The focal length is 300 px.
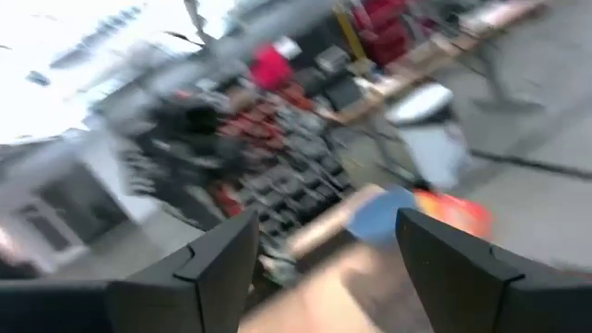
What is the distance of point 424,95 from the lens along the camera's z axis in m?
2.162

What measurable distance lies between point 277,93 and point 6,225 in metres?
4.857

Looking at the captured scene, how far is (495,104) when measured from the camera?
2.797 m

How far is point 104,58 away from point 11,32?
0.845m

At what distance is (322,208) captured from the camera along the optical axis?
7.889ft

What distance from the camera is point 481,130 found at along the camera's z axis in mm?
2514

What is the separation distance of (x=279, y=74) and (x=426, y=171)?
4.266 feet

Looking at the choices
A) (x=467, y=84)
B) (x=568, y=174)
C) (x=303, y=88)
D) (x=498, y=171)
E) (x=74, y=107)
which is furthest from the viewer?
(x=74, y=107)

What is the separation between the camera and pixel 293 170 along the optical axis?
2.333m

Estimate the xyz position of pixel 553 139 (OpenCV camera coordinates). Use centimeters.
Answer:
(168.9, -19.5, 194.9)

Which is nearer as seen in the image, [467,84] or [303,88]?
[303,88]

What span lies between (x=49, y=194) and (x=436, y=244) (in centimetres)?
576.2

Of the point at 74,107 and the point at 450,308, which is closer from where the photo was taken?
the point at 450,308

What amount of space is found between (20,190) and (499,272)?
5.936 m

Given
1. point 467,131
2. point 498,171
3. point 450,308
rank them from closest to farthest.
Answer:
point 450,308
point 498,171
point 467,131

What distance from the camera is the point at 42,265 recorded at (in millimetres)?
4506

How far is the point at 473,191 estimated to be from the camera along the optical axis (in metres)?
1.936

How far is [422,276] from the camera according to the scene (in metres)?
0.088

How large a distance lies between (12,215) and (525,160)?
6213mm

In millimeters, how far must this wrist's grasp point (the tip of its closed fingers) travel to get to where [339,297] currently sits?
515

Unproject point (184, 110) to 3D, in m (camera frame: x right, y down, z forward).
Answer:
(-0.161, -0.083, 0.427)

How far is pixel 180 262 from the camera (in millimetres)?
65

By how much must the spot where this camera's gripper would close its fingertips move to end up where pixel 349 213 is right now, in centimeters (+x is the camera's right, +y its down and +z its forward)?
(12.9, 10.1, 69.4)

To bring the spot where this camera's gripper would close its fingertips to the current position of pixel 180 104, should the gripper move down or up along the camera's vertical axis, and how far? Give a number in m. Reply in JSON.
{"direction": "up", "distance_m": 0.111}

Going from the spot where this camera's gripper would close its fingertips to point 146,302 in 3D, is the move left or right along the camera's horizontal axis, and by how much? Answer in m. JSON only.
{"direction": "left", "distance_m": 0.032}

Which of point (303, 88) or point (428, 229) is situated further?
point (303, 88)

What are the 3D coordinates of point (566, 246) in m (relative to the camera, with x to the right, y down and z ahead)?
(1.184, 0.342, 1.302)
